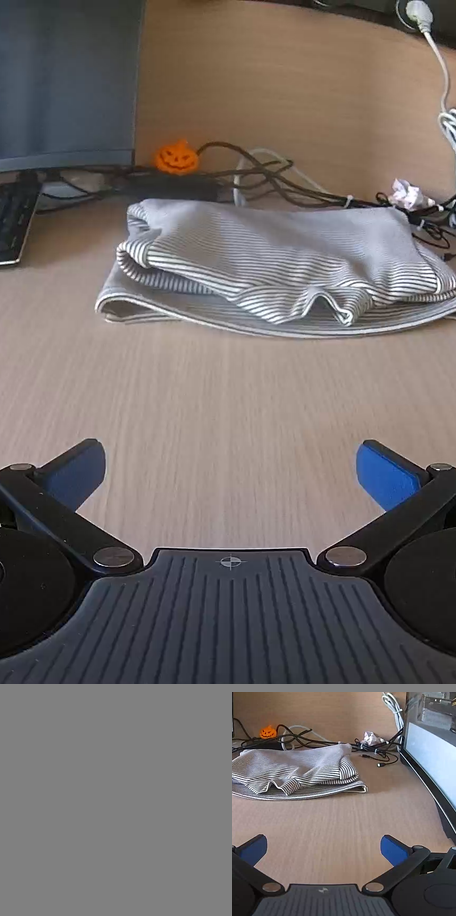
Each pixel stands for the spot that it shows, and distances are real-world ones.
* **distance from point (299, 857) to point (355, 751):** 16.2 inches.
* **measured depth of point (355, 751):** 20.5 inches.
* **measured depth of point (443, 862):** 2.8 inches.
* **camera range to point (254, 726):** 20.2 inches.
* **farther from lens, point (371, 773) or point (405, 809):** Point (371, 773).
